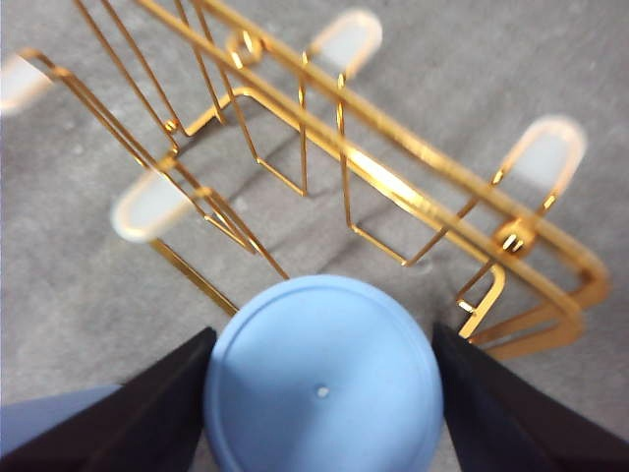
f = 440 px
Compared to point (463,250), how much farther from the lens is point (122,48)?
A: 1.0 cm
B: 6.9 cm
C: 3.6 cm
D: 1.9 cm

B

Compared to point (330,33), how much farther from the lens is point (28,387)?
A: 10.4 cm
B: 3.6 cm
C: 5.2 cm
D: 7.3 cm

A

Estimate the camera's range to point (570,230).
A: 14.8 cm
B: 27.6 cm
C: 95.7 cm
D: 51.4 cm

B

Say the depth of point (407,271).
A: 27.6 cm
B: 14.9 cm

A

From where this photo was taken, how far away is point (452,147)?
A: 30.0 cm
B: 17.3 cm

A

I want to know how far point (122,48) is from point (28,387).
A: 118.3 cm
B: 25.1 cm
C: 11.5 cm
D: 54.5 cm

B

